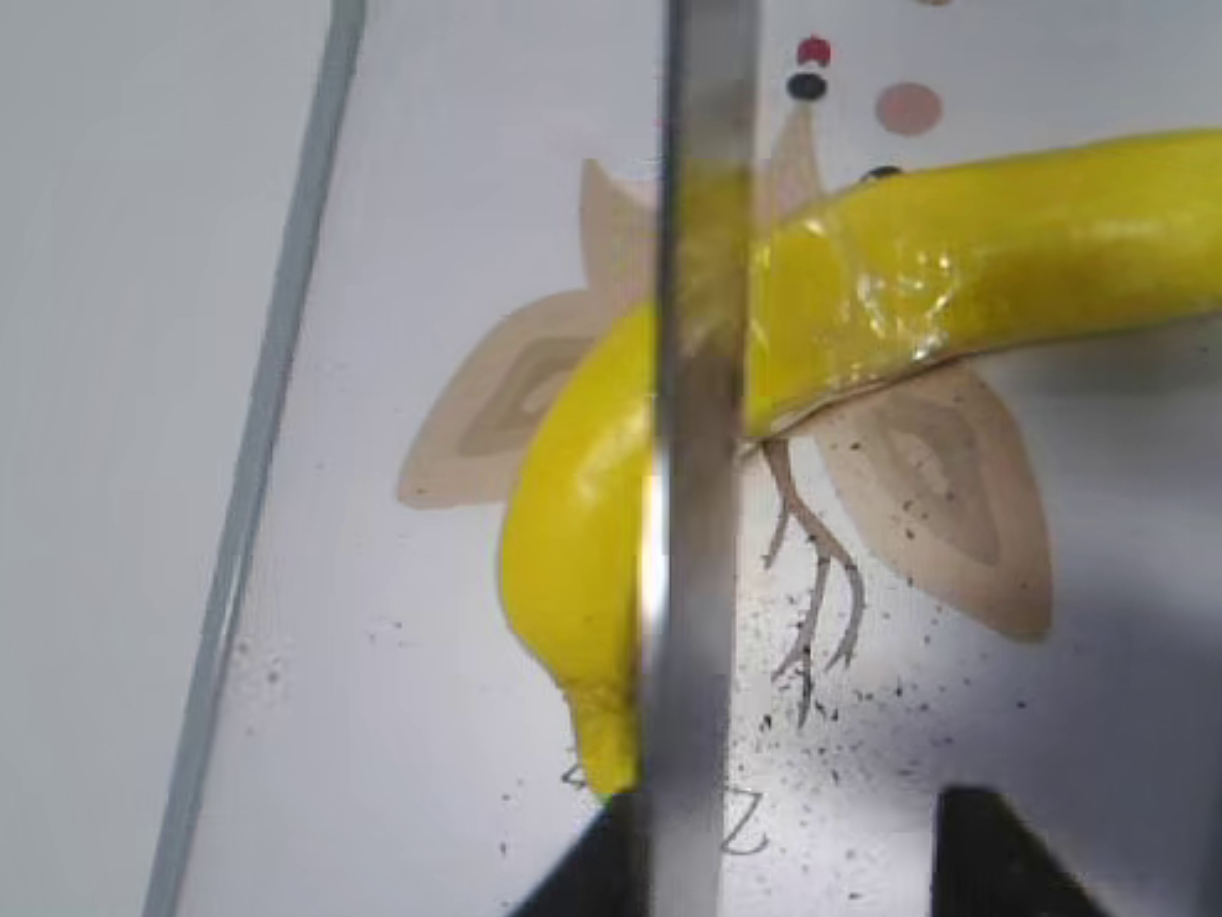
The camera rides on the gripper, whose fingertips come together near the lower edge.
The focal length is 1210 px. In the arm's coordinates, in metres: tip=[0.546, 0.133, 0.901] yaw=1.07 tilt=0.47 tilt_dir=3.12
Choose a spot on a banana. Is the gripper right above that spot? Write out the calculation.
Banana: pixel (910, 271)
Going straight down, the gripper lands at: (933, 758)
Error right in the image ≈ -0.001 m
Error up in the image ≈ 0.089 m
Image right, in the arm's axes = (cos(yaw), sin(yaw)) = (cos(1.07), sin(1.07)) = (0.480, 0.877)
Image up, in the arm's axes = (-sin(yaw), cos(yaw)) = (-0.877, 0.480)
Move = error right * image right + error up * image up = -0.001 * (0.480, 0.877) + 0.089 * (-0.877, 0.480) = (-0.079, 0.042) m
Goal = tip + move = (0.546, 0.133) + (-0.079, 0.042) = (0.467, 0.175) m
Length of the move = sqrt((-0.079)^2 + 0.042^2) = 0.089 m
Lined up (within 0.02 m)? 0.089 >= 0.02, so no
